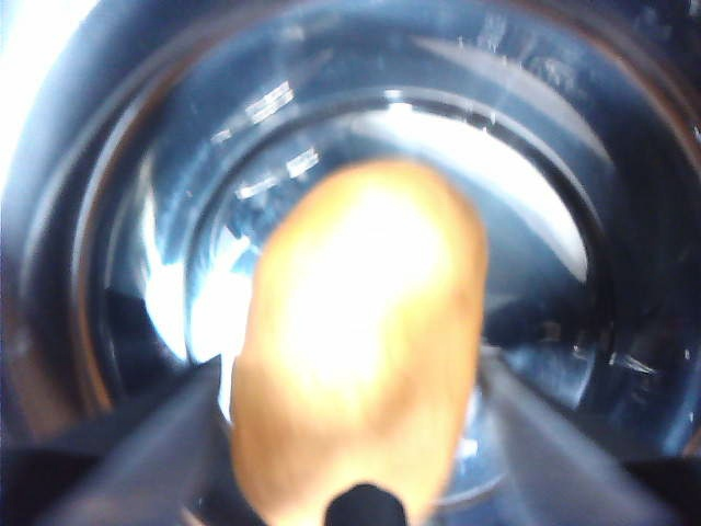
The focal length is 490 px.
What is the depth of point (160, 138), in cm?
14.1
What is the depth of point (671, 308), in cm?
14.2
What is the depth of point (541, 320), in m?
0.157
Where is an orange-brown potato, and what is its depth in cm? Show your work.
Pixel: (354, 372)
Edges: (339, 493), (380, 160)
Size in the image = sqrt((380 - 339)^2 + (493 - 160)^2) = 336 px
Actual size: about 7.3 cm
Distance from the camera = focal length * actual size / size in the image = 490 * 7.3 / 336 = 10.6 cm
